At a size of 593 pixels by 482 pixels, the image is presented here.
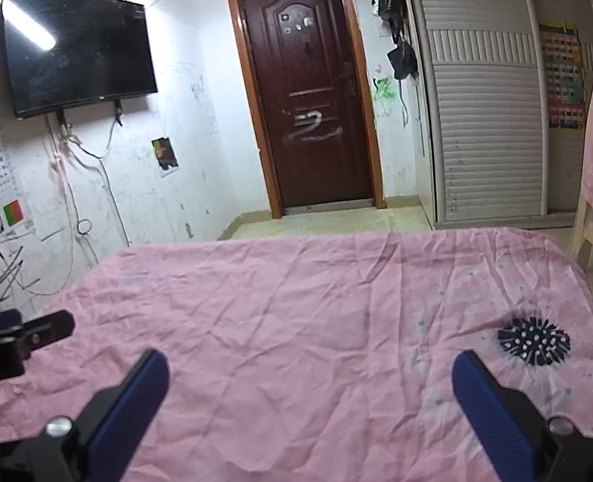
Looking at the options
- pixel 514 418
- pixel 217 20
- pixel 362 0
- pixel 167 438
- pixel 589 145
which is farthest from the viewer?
pixel 217 20

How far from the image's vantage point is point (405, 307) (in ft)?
0.799

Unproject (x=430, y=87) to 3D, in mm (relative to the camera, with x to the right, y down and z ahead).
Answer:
(720, -847, 1656)

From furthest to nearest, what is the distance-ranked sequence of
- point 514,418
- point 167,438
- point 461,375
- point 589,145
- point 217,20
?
point 217,20, point 589,145, point 167,438, point 461,375, point 514,418

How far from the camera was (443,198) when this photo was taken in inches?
75.23

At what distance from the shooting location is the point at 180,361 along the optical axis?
23.3cm

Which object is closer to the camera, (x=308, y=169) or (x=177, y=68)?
(x=177, y=68)

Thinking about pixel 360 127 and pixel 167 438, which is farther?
pixel 360 127

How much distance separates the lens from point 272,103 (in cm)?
252.0

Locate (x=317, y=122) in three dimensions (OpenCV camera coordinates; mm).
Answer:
(157, -908, 2539)

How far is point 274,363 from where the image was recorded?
0.712 feet

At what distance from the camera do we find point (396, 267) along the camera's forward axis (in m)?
0.294

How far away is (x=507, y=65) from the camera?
1495 mm

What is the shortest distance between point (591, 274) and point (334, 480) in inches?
71.91

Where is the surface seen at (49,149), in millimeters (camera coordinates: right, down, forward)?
(-948, -365, 1049)

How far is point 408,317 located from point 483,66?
1909 mm

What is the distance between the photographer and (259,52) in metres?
2.377

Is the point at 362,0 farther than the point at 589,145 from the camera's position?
Yes

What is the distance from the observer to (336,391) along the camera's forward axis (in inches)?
7.29

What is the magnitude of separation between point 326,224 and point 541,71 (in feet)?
5.929

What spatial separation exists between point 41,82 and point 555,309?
148.7 cm

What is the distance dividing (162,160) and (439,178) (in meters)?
1.591

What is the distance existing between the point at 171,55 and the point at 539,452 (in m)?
2.420
